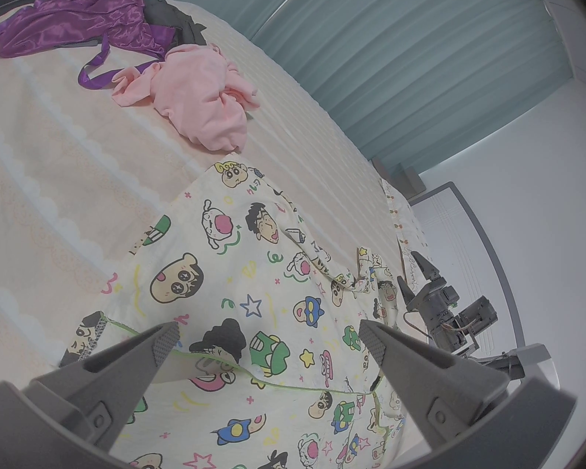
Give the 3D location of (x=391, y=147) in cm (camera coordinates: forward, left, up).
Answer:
(141.4, -81.9, 70.0)

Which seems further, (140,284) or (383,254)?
(383,254)

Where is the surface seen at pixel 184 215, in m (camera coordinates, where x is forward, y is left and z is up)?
(0.170, 0.107, 0.018)

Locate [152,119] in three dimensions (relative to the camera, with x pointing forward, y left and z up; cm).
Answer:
(18.2, 17.8, 15.1)

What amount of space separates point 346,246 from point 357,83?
51.03 inches

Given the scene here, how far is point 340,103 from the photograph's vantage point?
120.4 centimetres

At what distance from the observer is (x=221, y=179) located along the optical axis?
0.223 m

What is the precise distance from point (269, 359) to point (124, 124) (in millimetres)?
315

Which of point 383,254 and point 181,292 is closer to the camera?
point 181,292

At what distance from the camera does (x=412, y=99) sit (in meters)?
1.086

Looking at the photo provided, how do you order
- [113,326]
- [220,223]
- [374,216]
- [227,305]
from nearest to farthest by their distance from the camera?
1. [113,326]
2. [227,305]
3. [220,223]
4. [374,216]

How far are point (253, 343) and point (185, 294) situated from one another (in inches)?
3.38

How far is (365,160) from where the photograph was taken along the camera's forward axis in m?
1.136

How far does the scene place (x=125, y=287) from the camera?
109 millimetres

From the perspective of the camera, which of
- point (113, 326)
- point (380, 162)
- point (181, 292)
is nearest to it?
point (113, 326)

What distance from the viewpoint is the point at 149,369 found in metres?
0.057

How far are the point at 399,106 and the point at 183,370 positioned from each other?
1702 millimetres

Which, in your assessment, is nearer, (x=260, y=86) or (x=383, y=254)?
(x=260, y=86)

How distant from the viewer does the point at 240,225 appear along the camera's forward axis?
0.217m

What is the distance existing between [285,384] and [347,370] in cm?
13.8

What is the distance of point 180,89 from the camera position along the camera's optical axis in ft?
0.573

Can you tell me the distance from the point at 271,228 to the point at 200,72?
228 mm

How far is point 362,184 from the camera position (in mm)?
774
